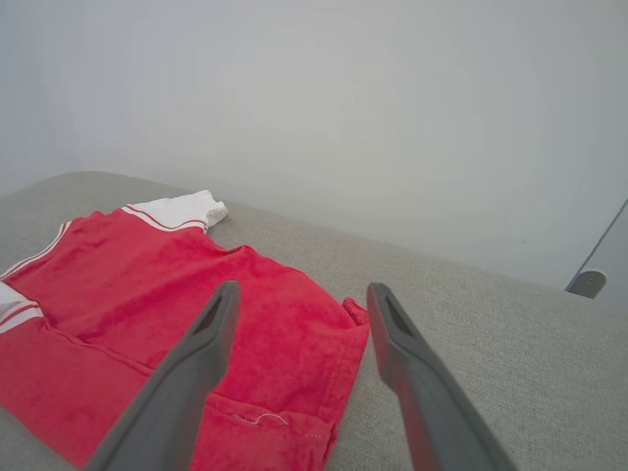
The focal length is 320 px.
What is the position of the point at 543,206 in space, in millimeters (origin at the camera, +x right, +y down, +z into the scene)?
(358, -45, 514)

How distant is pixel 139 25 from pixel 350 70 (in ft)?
1.427

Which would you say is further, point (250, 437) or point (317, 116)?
point (317, 116)

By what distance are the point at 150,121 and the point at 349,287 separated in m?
0.662

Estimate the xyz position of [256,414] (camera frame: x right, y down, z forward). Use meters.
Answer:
(-0.043, 0.132, 0.235)

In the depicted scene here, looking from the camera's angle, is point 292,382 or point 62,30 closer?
point 292,382

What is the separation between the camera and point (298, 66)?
0.534 meters

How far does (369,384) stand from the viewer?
26.2 centimetres

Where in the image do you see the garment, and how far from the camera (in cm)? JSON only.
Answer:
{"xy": [161, 314], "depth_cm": 30.3}

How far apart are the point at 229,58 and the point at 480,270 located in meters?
0.533

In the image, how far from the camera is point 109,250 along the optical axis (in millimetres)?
376

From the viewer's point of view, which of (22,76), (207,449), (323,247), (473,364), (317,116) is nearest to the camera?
(207,449)

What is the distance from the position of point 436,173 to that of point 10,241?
637 mm

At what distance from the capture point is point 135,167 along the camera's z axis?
852mm

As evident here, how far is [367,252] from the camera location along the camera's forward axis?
0.409 metres

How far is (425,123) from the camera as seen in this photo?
1.683ft

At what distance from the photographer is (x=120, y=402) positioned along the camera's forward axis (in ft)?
0.773

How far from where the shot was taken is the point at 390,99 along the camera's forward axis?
20.13 inches
